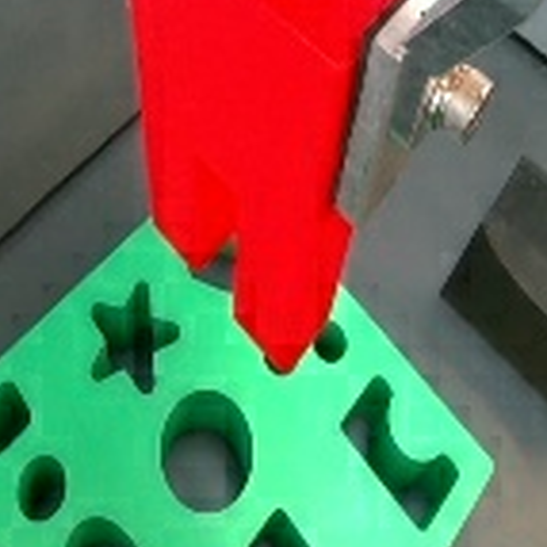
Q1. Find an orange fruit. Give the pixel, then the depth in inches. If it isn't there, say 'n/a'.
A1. n/a

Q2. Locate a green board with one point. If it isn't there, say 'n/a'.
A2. (124, 525)

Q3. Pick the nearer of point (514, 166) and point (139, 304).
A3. Point (139, 304), by the look of it.

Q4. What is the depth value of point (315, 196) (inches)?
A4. Roughly 5.5 inches.

